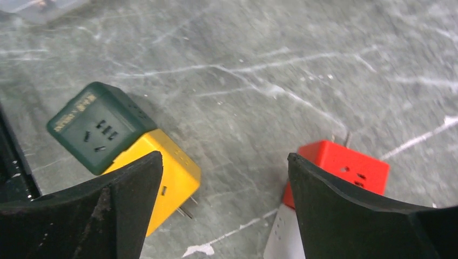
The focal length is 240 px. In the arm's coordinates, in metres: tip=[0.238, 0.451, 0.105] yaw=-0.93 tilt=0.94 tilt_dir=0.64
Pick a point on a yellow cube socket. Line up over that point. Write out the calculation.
Yellow cube socket: pixel (180, 183)
Going straight down, the gripper lands at: (228, 153)
Gap right in the image ≈ -0.035 m
Gap up in the image ≈ -0.021 m
Image right, in the arm's axes = (cos(yaw), sin(yaw)) = (cos(-0.93), sin(-0.93)) = (0.598, -0.802)
Image up, in the arm's axes = (-sin(yaw), cos(yaw)) = (0.802, 0.598)
Move = gap right × image right + gap up × image up = -0.035 × (0.598, -0.802) + (-0.021) × (0.802, 0.598) = (-0.038, 0.016) m
New position = tip + move = (0.238, 0.451) + (-0.038, 0.016) = (0.200, 0.467) m
Distance to move = √((-0.038)² + 0.016²) = 0.041 m
Lined up before the move (within 0.02 m)? 0.041 ≥ 0.02, so no
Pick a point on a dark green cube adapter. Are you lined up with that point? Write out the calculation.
Dark green cube adapter: pixel (100, 122)
Going straight down, the gripper lands at: (228, 153)
Gap right in the image ≈ -0.098 m
Gap up in the image ≈ 0.024 m
Image right, in the arm's axes = (cos(yaw), sin(yaw)) = (cos(-0.93), sin(-0.93)) = (0.598, -0.802)
Image up, in the arm's axes = (-sin(yaw), cos(yaw)) = (0.802, 0.598)
Move = gap right × image right + gap up × image up = -0.098 × (0.598, -0.802) + 0.024 × (0.802, 0.598) = (-0.039, 0.093) m
New position = tip + move = (0.238, 0.451) + (-0.039, 0.093) = (0.199, 0.544) m
Distance to move = √((-0.039)² + 0.093²) = 0.101 m
Lined up (within 0.02 m)? 0.101 ≥ 0.02, so no
